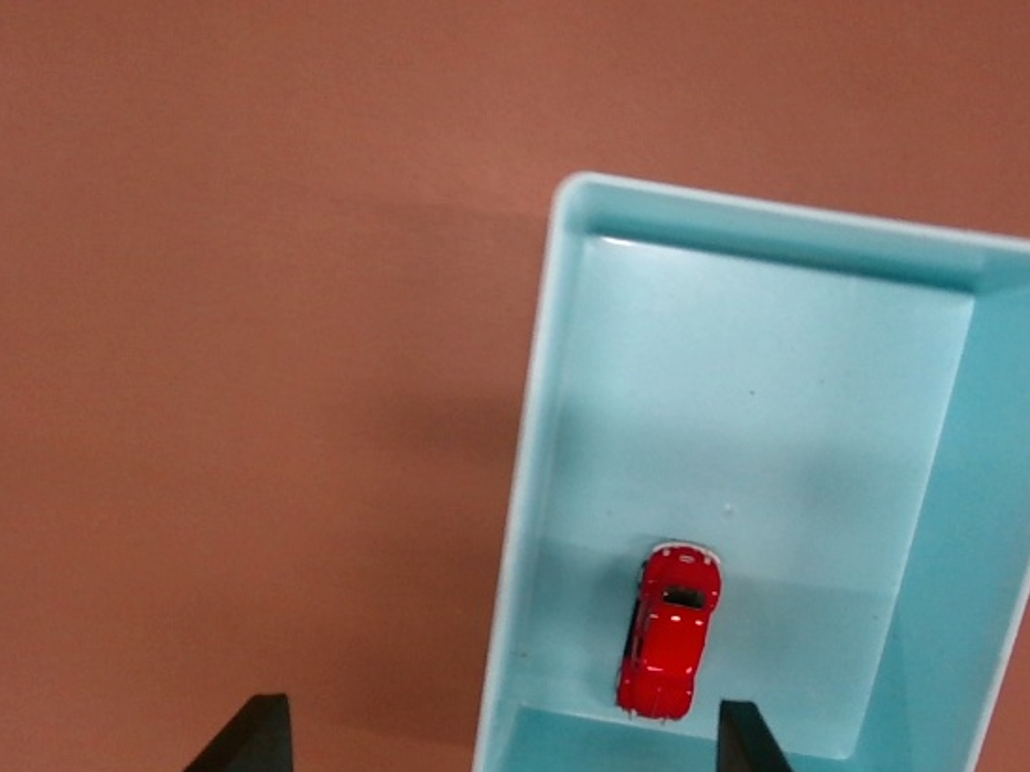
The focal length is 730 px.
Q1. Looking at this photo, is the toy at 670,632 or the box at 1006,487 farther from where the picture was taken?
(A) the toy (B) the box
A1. (A)

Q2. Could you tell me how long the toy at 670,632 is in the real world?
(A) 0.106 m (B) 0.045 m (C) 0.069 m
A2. (A)

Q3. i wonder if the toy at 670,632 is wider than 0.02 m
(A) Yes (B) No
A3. (A)

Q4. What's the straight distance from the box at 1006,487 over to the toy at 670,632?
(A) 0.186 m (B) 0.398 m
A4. (A)

